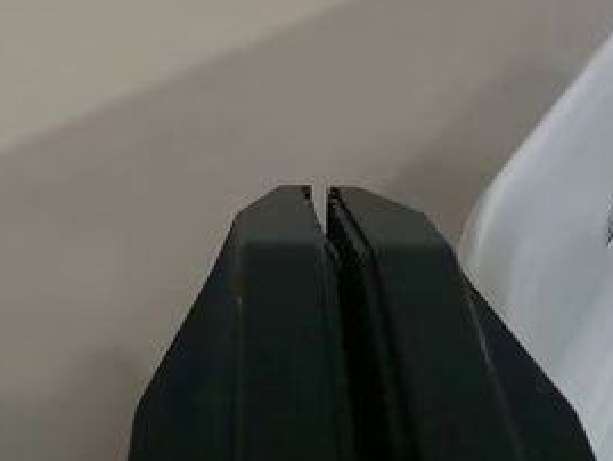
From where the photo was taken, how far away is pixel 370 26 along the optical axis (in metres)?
0.35

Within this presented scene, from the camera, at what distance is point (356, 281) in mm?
75

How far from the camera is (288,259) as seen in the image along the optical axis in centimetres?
7.6

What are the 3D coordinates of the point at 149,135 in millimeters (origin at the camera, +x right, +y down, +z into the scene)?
(-50, -30, 284)

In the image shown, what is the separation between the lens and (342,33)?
0.35m

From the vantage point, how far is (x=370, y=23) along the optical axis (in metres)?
0.36

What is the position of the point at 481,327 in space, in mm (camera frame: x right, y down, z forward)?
(14, 7, 72)

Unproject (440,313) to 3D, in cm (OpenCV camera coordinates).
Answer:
(1.0, 0.6, 7.1)

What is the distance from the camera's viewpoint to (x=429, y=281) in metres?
0.07

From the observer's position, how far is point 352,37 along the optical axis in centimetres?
34.7

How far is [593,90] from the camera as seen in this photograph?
0.16 meters

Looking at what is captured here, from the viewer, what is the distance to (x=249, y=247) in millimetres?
77
